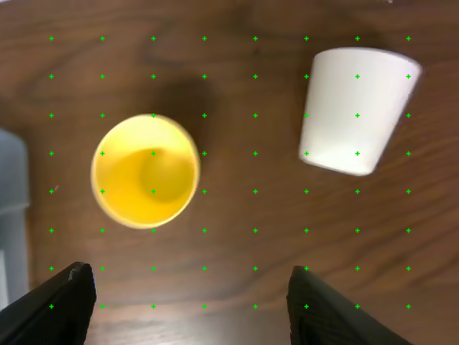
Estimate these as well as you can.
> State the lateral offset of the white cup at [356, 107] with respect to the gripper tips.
Roughly 12.4 cm to the right.
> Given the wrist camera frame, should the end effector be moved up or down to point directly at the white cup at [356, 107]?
Looks like up.
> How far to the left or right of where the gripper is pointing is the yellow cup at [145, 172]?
My estimate is 4.1 cm to the left.
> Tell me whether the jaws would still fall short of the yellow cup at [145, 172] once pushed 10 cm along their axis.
yes
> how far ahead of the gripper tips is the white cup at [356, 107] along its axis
I'd say 16.0 cm.
